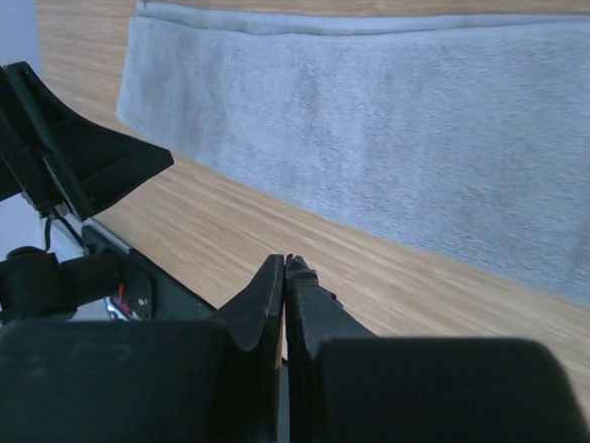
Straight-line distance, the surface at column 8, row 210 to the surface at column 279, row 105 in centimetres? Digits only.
64.9

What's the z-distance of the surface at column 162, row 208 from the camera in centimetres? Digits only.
44.0

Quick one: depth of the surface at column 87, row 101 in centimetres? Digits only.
51.1

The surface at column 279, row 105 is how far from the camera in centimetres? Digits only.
29.5

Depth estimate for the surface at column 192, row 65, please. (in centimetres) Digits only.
35.3

